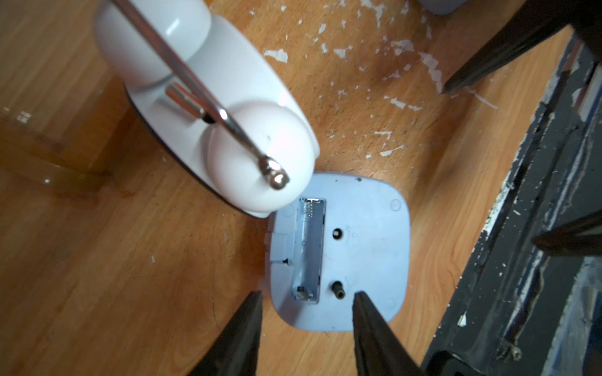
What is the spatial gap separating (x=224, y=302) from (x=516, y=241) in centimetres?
26.1

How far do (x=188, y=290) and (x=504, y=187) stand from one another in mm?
281

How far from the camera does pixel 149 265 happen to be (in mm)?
142

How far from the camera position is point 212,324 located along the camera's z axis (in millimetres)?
147

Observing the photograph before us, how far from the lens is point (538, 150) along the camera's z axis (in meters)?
0.208

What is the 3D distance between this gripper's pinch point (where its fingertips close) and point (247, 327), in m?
0.029

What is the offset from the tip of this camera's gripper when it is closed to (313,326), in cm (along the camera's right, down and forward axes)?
(0.5, 2.7, 2.6)

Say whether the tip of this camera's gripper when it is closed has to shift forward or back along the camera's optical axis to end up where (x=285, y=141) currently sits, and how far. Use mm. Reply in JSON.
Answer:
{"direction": "back", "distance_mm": 32}

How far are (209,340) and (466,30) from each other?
325 mm

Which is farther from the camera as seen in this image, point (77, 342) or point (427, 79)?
point (427, 79)

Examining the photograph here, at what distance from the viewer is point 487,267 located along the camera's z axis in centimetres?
19.0

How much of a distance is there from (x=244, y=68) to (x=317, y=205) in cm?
7.8

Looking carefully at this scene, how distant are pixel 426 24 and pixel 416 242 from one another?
0.598 ft

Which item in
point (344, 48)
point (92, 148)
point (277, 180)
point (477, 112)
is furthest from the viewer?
point (477, 112)

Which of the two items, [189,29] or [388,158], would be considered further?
[388,158]

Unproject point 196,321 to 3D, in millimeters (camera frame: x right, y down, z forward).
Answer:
(-75, 90, 146)

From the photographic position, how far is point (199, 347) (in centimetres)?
14.5

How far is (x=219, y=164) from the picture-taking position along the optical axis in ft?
0.207

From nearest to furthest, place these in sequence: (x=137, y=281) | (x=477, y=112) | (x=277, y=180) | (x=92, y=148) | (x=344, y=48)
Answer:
(x=277, y=180)
(x=92, y=148)
(x=137, y=281)
(x=344, y=48)
(x=477, y=112)

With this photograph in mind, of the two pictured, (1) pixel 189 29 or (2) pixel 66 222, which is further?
(2) pixel 66 222

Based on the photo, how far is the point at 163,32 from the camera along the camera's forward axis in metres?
0.060

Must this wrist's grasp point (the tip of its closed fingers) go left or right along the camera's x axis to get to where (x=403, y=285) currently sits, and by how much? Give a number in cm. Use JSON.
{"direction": "right", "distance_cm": 6.1}

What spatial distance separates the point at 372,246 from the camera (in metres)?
0.127

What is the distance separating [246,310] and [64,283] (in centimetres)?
13.9

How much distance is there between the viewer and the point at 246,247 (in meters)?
0.154

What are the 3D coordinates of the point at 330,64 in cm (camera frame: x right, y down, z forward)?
(2.1, -9.0, 17.1)

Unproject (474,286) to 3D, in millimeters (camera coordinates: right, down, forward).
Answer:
(151, 87, 187)
